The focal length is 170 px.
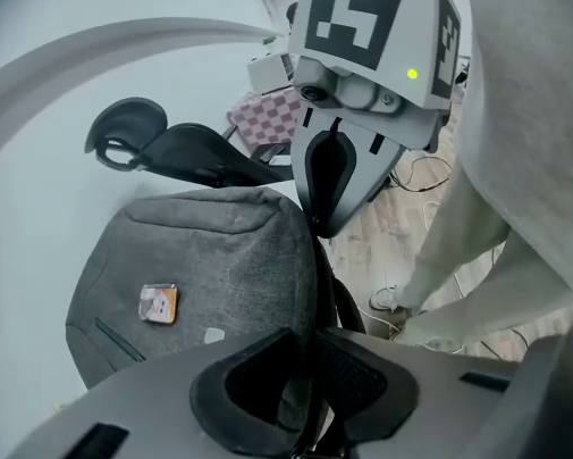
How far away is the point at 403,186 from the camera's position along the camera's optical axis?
1268mm

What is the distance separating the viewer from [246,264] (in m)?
0.15

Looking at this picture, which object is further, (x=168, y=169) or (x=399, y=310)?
(x=399, y=310)

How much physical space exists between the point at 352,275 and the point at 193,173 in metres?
1.04

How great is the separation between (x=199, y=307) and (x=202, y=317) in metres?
0.01

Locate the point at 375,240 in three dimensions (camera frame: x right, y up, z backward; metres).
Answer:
(0.623, -0.070, -1.114)

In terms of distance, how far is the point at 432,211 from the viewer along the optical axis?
107.0 cm

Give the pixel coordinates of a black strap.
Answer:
(304, 455)

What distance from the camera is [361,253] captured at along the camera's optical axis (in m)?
1.09

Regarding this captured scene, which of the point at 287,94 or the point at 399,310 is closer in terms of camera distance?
the point at 399,310

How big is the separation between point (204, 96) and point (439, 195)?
6.464ft

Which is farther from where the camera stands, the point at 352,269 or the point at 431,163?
the point at 431,163

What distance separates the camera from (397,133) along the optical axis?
0.283 ft

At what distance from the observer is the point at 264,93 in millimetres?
1179

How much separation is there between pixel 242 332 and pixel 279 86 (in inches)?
60.50

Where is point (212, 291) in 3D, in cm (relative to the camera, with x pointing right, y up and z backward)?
(-7.5, -6.1, -16.0)

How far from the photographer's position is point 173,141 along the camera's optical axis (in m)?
0.34

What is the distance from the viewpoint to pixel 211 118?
42.98 inches
